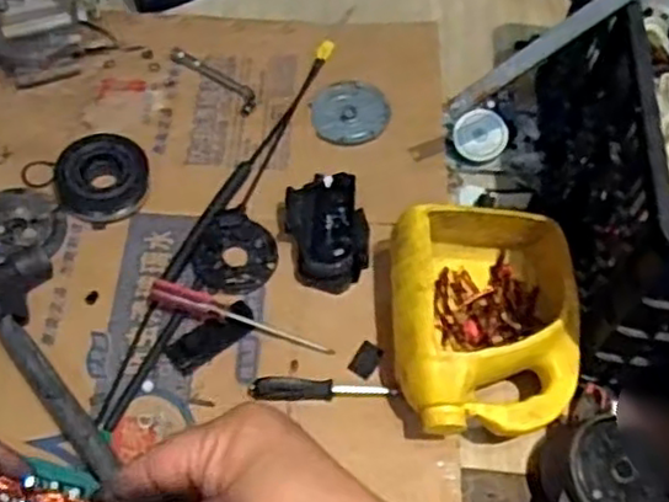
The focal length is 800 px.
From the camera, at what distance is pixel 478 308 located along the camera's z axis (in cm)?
86.6

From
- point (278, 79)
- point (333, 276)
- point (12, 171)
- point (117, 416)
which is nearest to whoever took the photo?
point (117, 416)

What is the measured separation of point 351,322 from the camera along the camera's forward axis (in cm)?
85.7

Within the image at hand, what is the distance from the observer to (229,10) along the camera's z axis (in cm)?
117.4

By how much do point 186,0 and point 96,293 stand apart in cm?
49.2

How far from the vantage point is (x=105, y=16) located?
1.102 metres

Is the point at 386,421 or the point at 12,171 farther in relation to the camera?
the point at 12,171

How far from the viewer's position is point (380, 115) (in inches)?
40.62

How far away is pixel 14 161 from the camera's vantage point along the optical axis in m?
0.973

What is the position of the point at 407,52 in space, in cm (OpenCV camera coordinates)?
(10.0, -27.2, 109.4)

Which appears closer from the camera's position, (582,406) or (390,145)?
(582,406)

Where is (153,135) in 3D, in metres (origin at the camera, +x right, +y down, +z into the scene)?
(-0.230, -0.146, 1.004)

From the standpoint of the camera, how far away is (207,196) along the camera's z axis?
95.5cm

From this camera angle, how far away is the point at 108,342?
0.847 metres

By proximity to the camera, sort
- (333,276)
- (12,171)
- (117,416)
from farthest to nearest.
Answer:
(12,171), (333,276), (117,416)

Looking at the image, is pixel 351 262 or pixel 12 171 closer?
pixel 351 262

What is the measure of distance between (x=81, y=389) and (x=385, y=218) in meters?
0.393

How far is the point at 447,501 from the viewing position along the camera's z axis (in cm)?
76.2

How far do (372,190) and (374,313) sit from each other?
0.180m

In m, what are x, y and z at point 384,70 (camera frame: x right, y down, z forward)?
(0.067, -0.243, 1.075)

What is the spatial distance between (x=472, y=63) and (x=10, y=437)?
2.502ft

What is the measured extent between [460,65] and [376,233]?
1.065 feet

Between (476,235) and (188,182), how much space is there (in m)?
0.354
